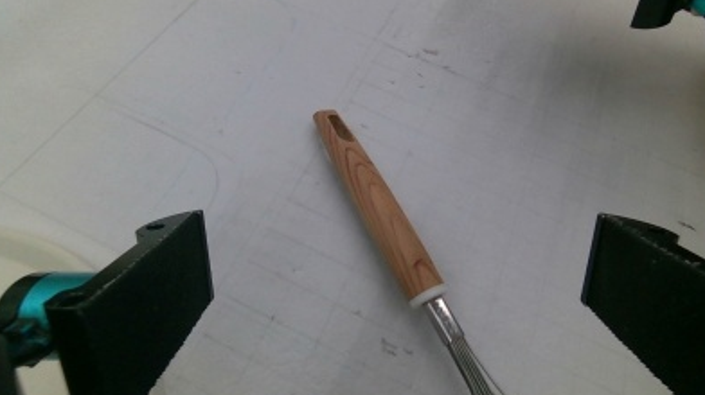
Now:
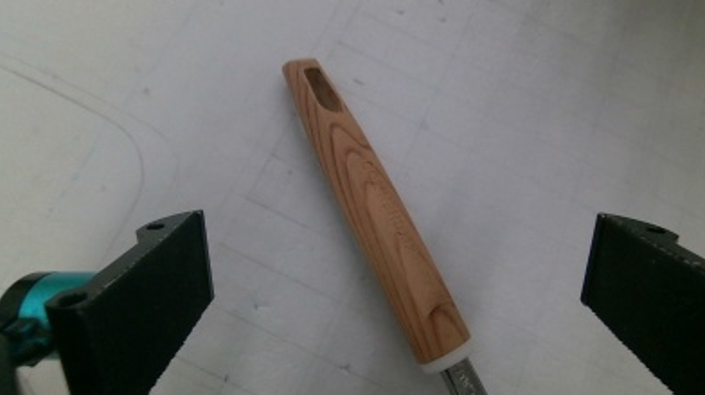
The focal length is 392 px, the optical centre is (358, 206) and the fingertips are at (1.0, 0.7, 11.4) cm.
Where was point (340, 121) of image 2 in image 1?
[352, 146]
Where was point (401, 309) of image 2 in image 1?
[395, 262]
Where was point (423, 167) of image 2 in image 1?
[410, 180]
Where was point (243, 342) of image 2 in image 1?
[285, 293]
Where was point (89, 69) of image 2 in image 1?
[184, 118]
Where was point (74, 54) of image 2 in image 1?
[175, 109]
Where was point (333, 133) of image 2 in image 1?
[347, 154]
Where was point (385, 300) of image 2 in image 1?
[385, 267]
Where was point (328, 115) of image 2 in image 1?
[344, 143]
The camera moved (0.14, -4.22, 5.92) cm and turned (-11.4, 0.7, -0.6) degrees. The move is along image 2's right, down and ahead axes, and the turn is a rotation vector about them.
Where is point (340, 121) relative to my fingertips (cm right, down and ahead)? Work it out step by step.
Match in image 1: (352, 146)
Lens distortion: small
With the camera's turn undone = (352, 146) rotated by (11.4, -0.7, 0.6) degrees = (348, 62)
Disparity in y = 62 − 121 = -59 px
Pixels from centre = 62 − 206 = -144 px
Depth = (focal length × move down − pixels from centre × move ahead) / disparity = (392 × (-4.22) − (-144) × 5.92) / (-59) = (-1654.24 − (-852.48)) / (-59) = -801.76 / (-59) = 13.6 cm
Right of the camera = (x − centre x) × depth / focal length = (340 − 358) × 13.6 / 392 = -0.6 cm
Down from the camera = (y − centre y) × depth / focal length = (121 − 206) × 13.6 / 392 = -2.9 cm
Offset = (right, down, depth) − fingertips = (-0.6, -2.9, 13.6) − (1.0, 0.7, 11.4) = (-1.6, -3.6, 2.2) cm
Is that point where the fingertips would close? no
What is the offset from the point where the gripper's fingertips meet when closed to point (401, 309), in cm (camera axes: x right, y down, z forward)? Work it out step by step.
Match in image 1: (395, 262)
Lens distortion: small
With the camera's turn undone = (395, 262) rotated by (11.4, -0.7, 0.6) degrees = (390, 184)
Disparity in y = 184 − 309 = -125 px
Pixels from centre = 184 − 206 = -22 px
Depth = (focal length × move down − pixels from centre × move ahead) / disparity = (392 × (-4.22) − (-22) × 5.92) / (-125) = (-1654.24 − (-130.24)) / (-125) = -1524 / (-125) = 12.2 cm
Right of the camera = (x − centre x) × depth / focal length = (401 − 358) × 12.2 / 392 = 1.3 cm
Down from the camera = (y − centre y) × depth / focal length = (309 − 206) × 12.2 / 392 = 3.2 cm
Offset = (right, down, depth) − fingertips = (1.3, 3.2, 12.2) − (1.0, 0.7, 11.4) = (0.3, 2.5, 0.8) cm
Is that point where the fingertips would close? no
